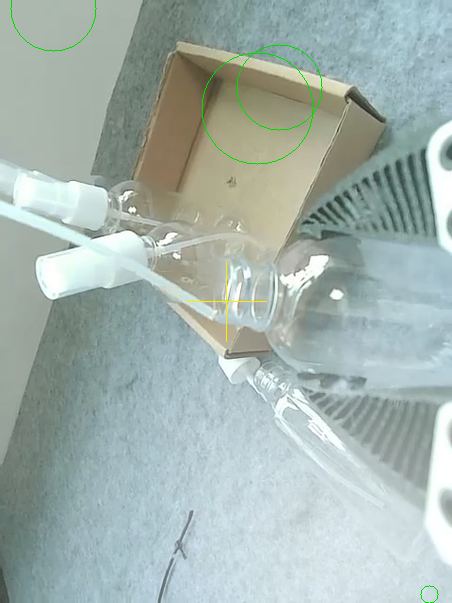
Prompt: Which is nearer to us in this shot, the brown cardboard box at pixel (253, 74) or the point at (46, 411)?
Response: the brown cardboard box at pixel (253, 74)

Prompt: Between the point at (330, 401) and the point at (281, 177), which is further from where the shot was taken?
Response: the point at (281, 177)

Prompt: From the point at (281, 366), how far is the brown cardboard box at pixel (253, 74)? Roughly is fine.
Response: about 172 mm

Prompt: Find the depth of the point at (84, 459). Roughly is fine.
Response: about 437 mm

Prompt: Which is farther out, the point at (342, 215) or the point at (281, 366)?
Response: the point at (281, 366)

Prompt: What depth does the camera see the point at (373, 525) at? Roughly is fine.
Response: about 218 mm

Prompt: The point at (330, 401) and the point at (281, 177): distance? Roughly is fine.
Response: about 190 mm

